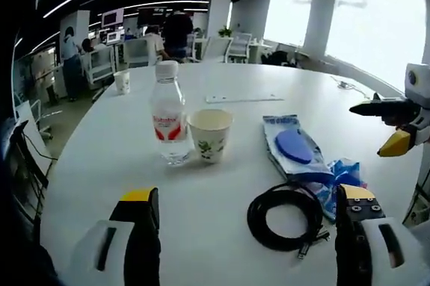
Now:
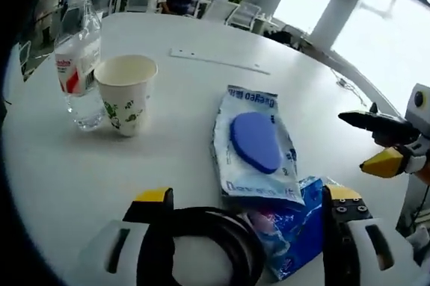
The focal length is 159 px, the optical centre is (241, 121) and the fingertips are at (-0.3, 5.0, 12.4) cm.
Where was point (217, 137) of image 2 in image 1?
[271, 149]
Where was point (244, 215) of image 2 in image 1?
[302, 186]
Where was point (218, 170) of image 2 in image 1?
[280, 166]
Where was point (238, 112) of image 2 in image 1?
[276, 132]
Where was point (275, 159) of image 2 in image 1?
[308, 155]
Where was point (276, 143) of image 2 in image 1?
[306, 146]
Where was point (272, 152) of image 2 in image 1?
[305, 151]
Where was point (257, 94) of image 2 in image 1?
[284, 118]
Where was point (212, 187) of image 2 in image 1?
[279, 178]
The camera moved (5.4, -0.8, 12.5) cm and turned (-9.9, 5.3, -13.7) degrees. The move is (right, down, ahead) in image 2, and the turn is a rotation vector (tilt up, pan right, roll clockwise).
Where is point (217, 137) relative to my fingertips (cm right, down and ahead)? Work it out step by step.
In image 1: (271, 149)
Lens distortion: small
With the camera's turn undone = (271, 149) rotated by (9.9, -5.3, 13.7) degrees = (252, 126)
Shift in x = 252 - 217 = 35 px
Pixels from centre = 252 - 241 = 11 px
Depth = (focal length * move right - pixels from centre * move ahead) / shift = (159 * 5.4 - 11 * 12.5) / 35 = (858.6 - 137.5) / 35 = 721.1 / 35 = 20.6 cm
Right of the camera = (x - centre x) * depth / focal length = (217 - 241) * 20.6 / 159 = -3.1 cm
Down from the camera = (y - centre y) * depth / focal length = (137 - 121) * 20.6 / 159 = 2.1 cm
Offset = (right, down, depth) - fingertips = (-3.1, 2.1, 20.6) - (-0.3, 5.0, 12.4) = (-2.8, -2.9, 8.2) cm
Between the fingers? no
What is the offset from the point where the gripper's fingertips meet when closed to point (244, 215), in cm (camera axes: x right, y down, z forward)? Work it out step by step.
In image 1: (302, 186)
Lens distortion: large, but it has little effect on this depth
With the camera's turn undone = (302, 186) rotated by (9.9, -5.3, 13.7) degrees = (270, 164)
Shift in y = 164 - 215 = -51 px
Pixels from centre = 164 - 121 = 43 px
Depth = (focal length * move down - pixels from centre * move ahead) / shift = (159 * (-0.8) - 43 * 12.5) / (-51) = (-127.2 - 537.5) / (-51) = -664.7 / (-51) = 13.0 cm
Right of the camera: about 0.3 cm
Down from the camera: about 8.8 cm
Offset = (right, down, depth) - fingertips = (0.3, 8.8, 13.0) - (-0.3, 5.0, 12.4) = (0.6, 3.8, 0.6) cm
Between the fingers? no
